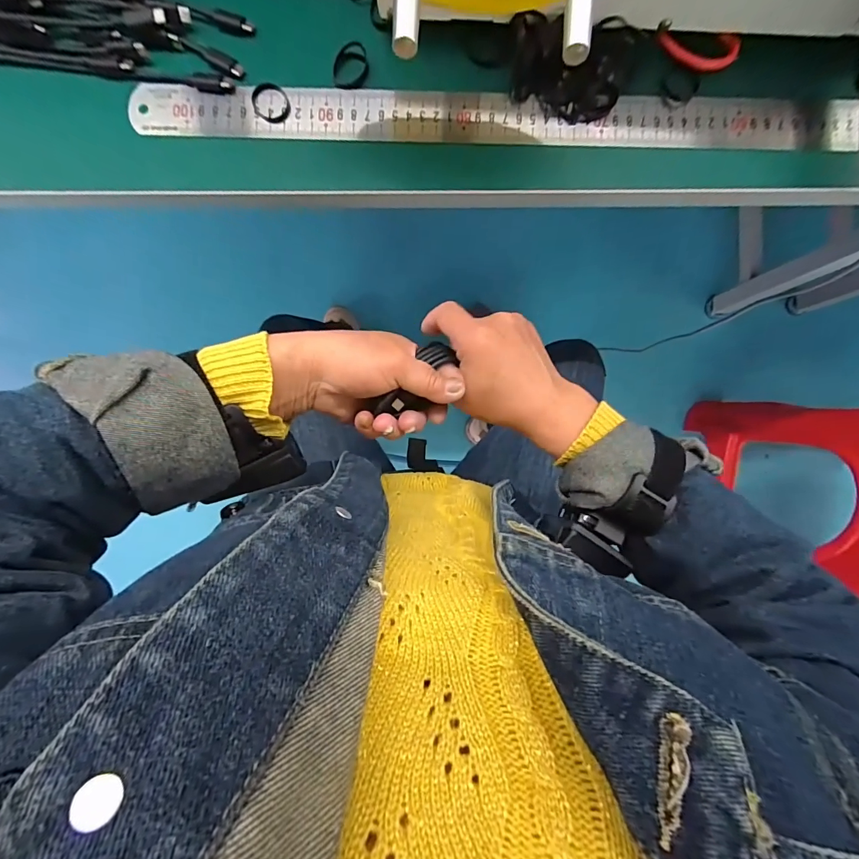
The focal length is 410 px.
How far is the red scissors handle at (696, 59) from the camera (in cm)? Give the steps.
Edge pixels: (657, 42), (741, 48)
Real size ≈ 5.9 cm
Size in the image = √((741 − 657)² + (48 − 42)²) = 84 px
Depth = focal length × real size / size in the image = 410 × 5.9 / 84 = 28.8 cm
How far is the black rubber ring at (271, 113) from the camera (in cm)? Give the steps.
Edge pixels: (270, 82), (271, 124)
Real size ≈ 3.0 cm
Size in the image = √((271 − 270)² + (124 − 82)²) = 42 px
Depth = focal length × real size / size in the image = 410 × 3.0 / 42 = 29.3 cm
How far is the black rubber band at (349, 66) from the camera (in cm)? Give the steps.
Edge pixels: (351, 41), (351, 89)
Real size ≈ 3.5 cm
Size in the image = 89 − 41 = 48 px
Depth = focal length × real size / size in the image = 410 × 3.5 / 48 = 29.9 cm
